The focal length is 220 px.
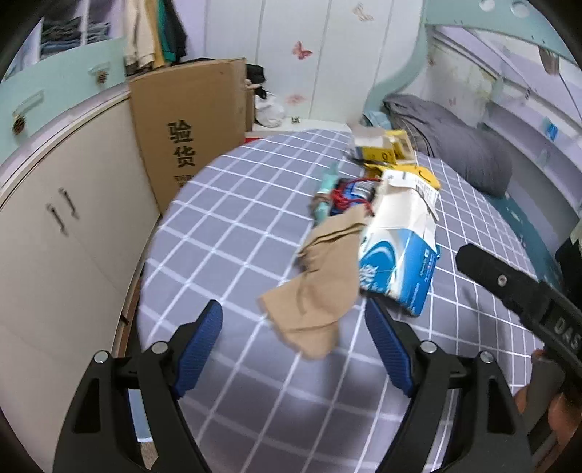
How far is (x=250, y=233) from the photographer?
8.13 inches

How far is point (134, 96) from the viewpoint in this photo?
1.869 ft

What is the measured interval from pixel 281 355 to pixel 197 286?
83 millimetres

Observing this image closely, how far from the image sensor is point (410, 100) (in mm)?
1084

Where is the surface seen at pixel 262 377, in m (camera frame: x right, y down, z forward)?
(-0.019, 0.086, 0.124)

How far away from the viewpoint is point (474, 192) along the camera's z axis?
1.088 ft

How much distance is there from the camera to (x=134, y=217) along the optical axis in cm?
82.2

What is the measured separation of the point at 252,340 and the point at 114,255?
0.862 meters

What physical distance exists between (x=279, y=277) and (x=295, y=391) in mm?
90

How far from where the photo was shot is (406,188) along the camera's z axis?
187 mm

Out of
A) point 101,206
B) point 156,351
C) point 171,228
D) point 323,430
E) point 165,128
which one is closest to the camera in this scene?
point 156,351

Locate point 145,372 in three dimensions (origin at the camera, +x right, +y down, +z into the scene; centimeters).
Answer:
(-4.9, 4.4, 5.4)

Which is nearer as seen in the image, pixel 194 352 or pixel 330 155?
pixel 194 352

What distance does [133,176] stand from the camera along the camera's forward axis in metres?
0.770

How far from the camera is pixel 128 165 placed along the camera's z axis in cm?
71.2

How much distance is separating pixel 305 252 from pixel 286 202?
0.091 m

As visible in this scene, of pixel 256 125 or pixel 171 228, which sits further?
pixel 256 125

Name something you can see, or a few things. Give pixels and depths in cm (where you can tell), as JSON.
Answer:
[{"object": "small yellow carton", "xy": [378, 149], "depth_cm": 26.9}, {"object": "grey checked bed cover", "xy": [233, 233], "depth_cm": 20.4}, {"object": "tall cardboard box", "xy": [193, 131], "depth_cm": 74.6}, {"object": "crumpled tan paper", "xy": [320, 291], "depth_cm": 15.3}, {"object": "white cabinets", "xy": [55, 233]}]
